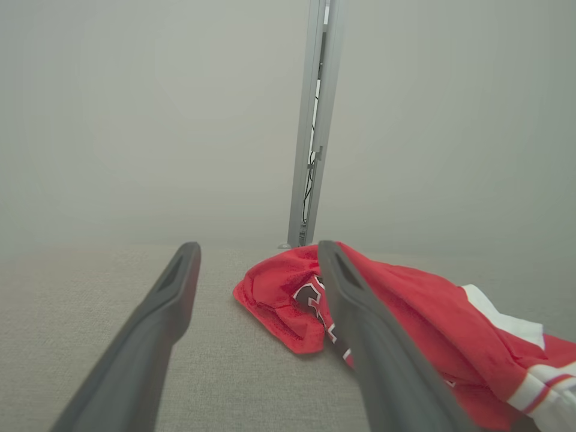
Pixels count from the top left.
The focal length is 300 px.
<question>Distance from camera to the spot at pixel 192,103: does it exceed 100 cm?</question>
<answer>No</answer>
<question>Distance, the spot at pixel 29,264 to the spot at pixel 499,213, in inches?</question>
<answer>About 40 in, straight-line.</answer>
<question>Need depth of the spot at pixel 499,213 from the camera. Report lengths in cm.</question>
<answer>Close to 81 cm.</answer>
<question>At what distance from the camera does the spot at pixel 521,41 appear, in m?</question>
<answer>Roughly 0.65 m.</answer>
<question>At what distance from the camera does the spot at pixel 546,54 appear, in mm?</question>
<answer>I'd say 669 mm.</answer>
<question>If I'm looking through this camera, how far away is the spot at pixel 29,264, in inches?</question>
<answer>Around 15 in.</answer>
